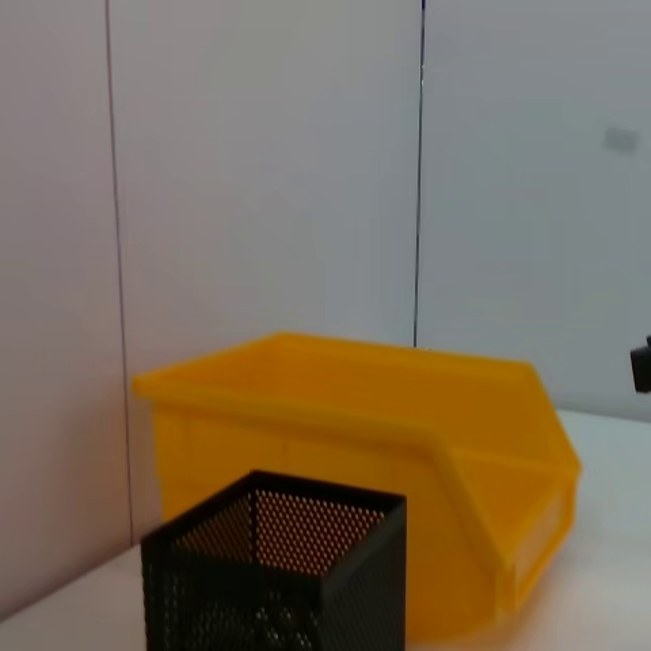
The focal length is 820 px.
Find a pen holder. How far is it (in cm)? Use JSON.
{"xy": [318, 582], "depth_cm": 26.1}
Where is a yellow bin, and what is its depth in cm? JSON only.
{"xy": [411, 423], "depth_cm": 38.1}
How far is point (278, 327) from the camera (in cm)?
64.0
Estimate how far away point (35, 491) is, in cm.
45.1
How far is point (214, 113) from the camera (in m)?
0.548
